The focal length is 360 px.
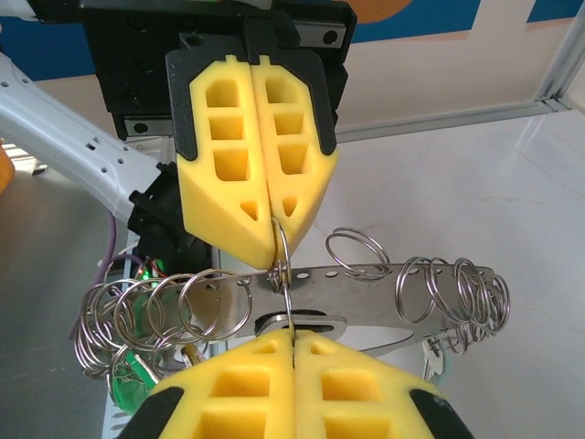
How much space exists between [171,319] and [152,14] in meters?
0.10

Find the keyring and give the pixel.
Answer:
[285,274]

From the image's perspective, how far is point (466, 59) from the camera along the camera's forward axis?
0.69 meters

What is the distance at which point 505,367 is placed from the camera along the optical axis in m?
0.38

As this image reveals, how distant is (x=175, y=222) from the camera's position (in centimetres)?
36.1

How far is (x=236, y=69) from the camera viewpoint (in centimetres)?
11.3

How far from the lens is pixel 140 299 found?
105 mm

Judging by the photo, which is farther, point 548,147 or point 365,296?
point 548,147

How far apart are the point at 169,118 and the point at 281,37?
0.06m

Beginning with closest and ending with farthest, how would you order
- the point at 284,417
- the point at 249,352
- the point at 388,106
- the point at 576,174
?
the point at 284,417 < the point at 249,352 < the point at 576,174 < the point at 388,106

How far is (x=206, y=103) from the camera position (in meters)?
0.11

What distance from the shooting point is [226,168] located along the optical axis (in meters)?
0.11

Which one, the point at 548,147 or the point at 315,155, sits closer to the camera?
the point at 315,155

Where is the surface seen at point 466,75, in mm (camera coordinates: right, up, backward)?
(351, 287, -710)

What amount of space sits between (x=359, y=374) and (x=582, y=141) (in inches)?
30.23

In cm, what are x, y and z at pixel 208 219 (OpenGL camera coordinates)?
(-2.5, 0.0, -10.8)

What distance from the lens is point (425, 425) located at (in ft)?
0.18

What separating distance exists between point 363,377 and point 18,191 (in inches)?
27.06
